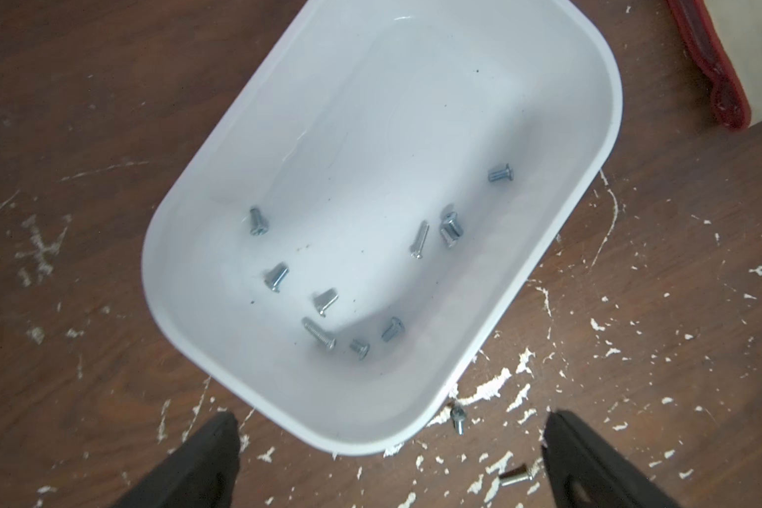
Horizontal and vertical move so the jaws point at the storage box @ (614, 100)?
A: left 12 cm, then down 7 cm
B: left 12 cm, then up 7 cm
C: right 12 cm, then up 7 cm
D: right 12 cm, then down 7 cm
C
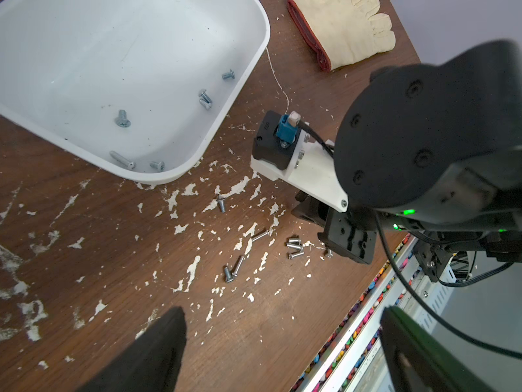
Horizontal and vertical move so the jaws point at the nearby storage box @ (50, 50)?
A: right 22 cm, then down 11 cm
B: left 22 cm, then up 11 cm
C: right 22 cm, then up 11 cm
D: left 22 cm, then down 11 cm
B
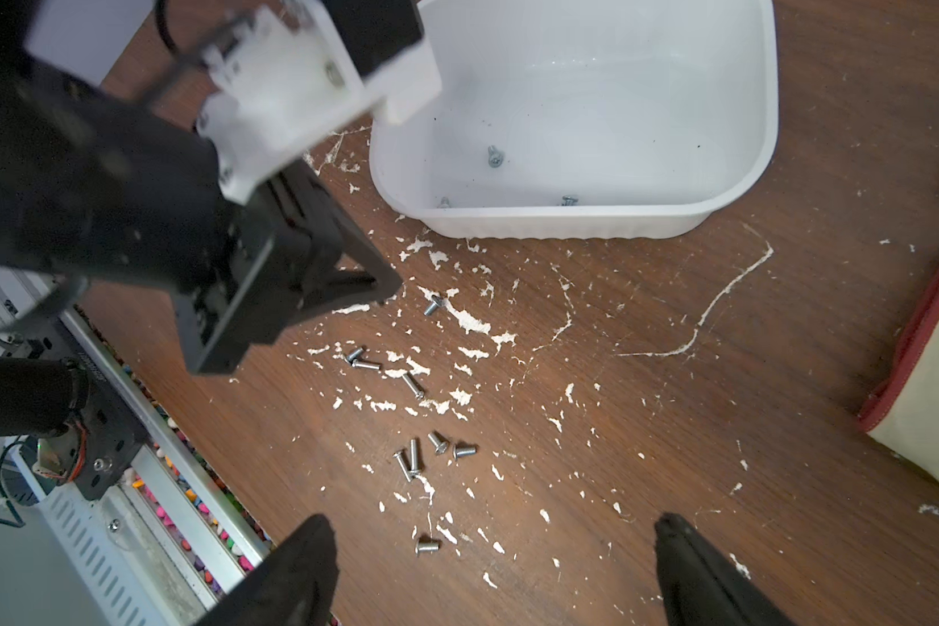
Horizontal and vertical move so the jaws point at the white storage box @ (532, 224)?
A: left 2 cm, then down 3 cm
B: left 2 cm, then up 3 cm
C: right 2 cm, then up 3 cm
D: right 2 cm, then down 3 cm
C
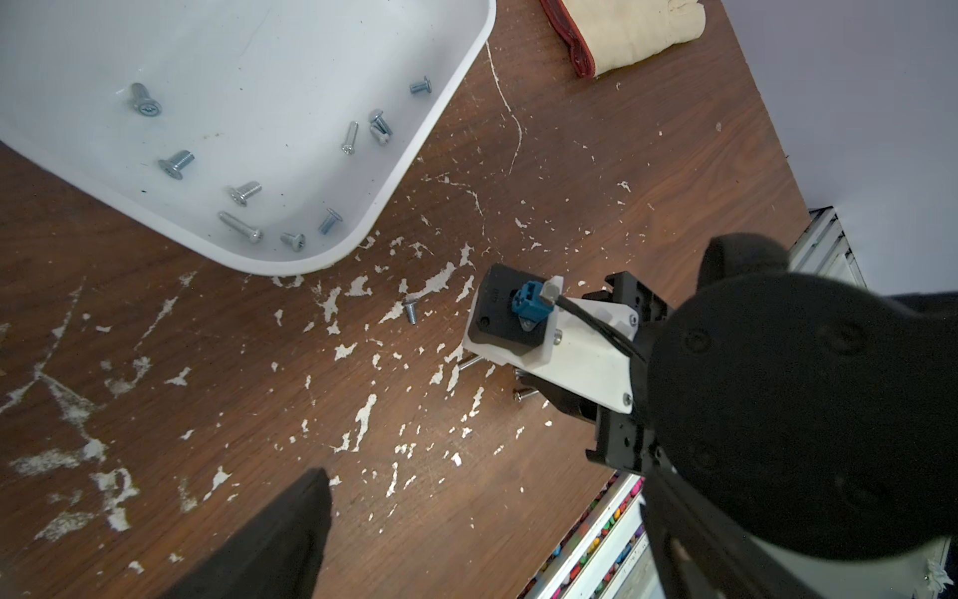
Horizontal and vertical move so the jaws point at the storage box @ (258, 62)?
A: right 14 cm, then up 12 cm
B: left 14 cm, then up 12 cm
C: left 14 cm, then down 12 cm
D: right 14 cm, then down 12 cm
B
